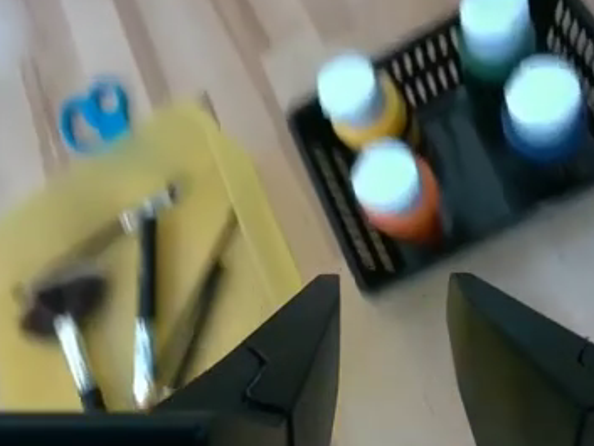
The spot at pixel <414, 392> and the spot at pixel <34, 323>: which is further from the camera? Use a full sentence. Of the spot at pixel <414, 392> and the spot at pixel <34, 323>, the one farther from the camera is the spot at pixel <34, 323>.
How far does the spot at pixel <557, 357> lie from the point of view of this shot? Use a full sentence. The estimated depth of the spot at pixel <557, 357> from the camera is 0.068 meters.
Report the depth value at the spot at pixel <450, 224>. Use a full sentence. The spot at pixel <450, 224> has a depth from the camera of 0.295 meters.
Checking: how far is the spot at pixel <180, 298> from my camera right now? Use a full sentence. The depth of the spot at pixel <180, 298> is 0.357 meters.
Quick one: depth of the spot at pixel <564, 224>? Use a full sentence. The estimated depth of the spot at pixel <564, 224> from the camera is 0.273 meters.
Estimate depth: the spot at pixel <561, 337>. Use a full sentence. The estimated depth of the spot at pixel <561, 337> from the camera is 0.074 meters.
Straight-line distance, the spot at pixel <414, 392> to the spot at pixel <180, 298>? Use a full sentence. The straight-line distance between the spot at pixel <414, 392> and the spot at pixel <180, 298> is 0.158 meters.
